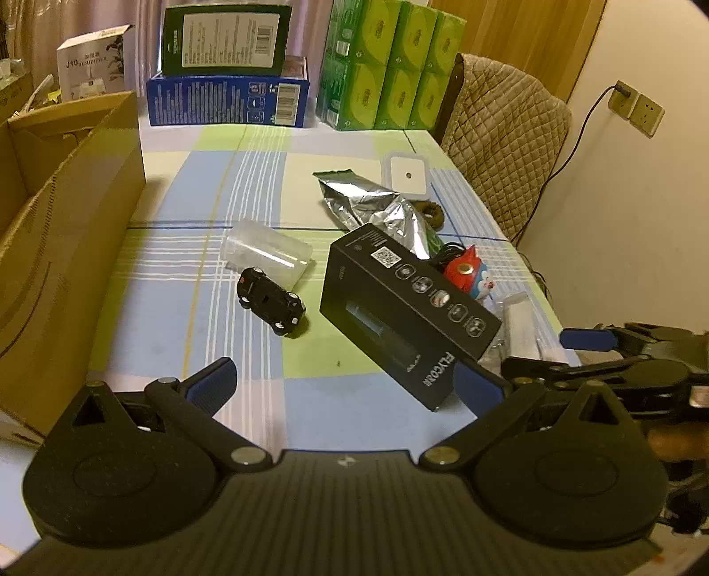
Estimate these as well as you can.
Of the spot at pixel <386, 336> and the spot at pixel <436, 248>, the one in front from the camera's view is the spot at pixel <386, 336>.
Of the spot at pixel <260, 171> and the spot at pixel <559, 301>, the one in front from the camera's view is the spot at pixel <260, 171>.
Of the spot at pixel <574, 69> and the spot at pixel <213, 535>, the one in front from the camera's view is the spot at pixel <213, 535>.
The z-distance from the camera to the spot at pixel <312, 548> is 4 cm.
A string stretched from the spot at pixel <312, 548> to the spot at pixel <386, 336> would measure 20 cm.
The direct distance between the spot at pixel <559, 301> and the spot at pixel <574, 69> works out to 69 cm.
